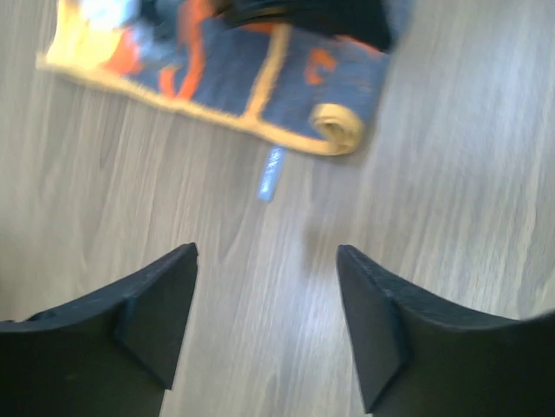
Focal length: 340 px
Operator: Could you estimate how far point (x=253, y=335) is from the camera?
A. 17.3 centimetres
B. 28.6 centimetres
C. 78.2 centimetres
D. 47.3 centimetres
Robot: B
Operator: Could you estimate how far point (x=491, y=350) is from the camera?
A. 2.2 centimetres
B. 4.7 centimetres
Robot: B
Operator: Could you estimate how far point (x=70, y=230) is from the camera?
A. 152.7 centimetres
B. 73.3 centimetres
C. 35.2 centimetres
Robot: C
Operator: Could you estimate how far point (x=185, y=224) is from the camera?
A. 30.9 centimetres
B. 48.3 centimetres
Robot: A
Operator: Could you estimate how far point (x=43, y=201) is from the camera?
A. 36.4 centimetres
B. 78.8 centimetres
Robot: A
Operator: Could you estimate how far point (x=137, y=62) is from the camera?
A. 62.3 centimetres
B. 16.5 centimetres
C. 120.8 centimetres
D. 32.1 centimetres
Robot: D
